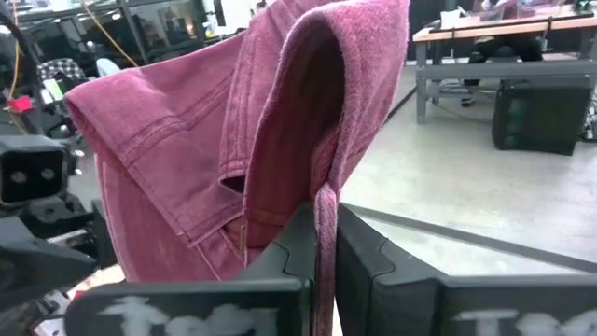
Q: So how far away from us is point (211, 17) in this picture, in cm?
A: 465.5
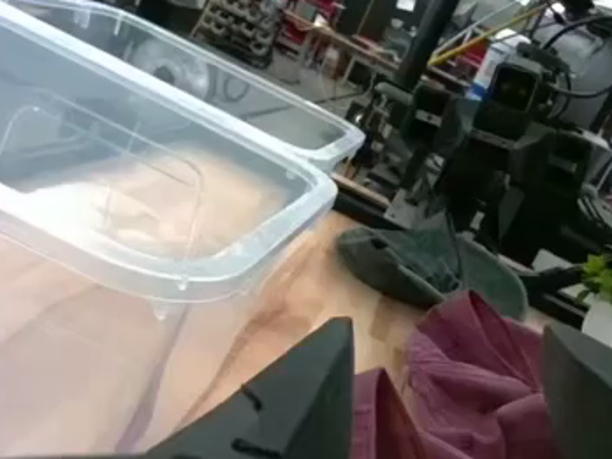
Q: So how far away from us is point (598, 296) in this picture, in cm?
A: 63.8
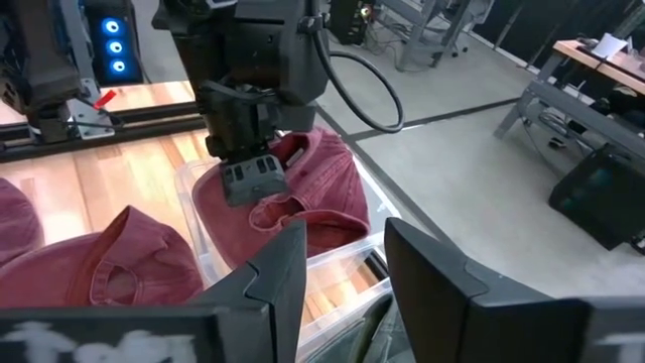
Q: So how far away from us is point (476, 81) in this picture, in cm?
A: 368.9
